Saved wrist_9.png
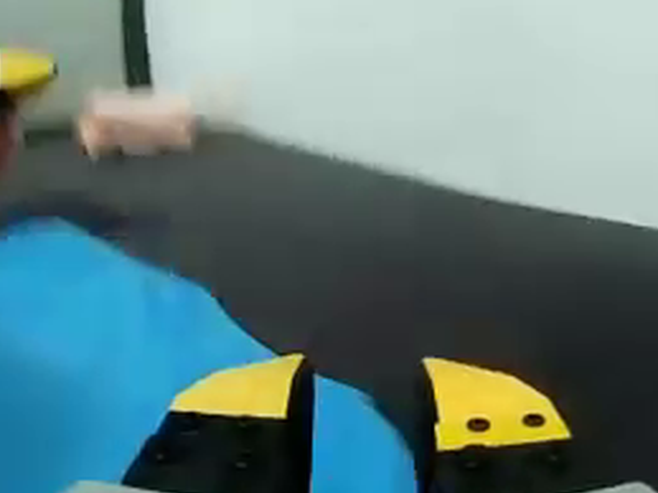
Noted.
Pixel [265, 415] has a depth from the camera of 9 centimetres.
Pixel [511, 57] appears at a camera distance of 44 centimetres.
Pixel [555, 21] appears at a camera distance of 39 centimetres.
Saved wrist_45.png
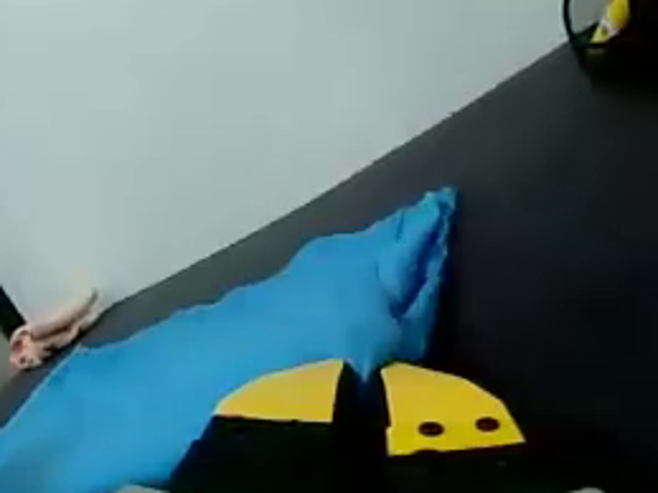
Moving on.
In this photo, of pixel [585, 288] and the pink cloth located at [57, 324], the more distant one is the pink cloth located at [57, 324].
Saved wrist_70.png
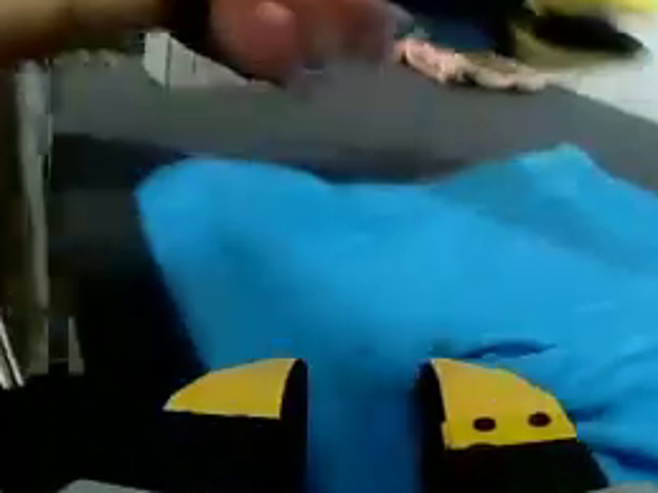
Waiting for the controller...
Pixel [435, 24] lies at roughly 21 centimetres from the camera.
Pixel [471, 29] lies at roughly 20 centimetres from the camera.
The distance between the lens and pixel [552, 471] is 7 centimetres.
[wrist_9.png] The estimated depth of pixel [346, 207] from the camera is 51 centimetres.
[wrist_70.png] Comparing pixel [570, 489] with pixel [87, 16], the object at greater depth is pixel [87, 16].
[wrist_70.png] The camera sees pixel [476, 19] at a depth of 19 centimetres.
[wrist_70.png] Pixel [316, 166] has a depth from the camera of 34 centimetres.
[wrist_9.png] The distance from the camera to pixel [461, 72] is 49 centimetres.
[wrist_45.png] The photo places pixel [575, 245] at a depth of 22 centimetres.
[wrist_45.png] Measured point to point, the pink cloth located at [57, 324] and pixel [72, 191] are 26 centimetres apart.
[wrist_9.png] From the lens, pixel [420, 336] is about 30 centimetres away.
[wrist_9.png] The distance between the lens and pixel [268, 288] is 37 centimetres.
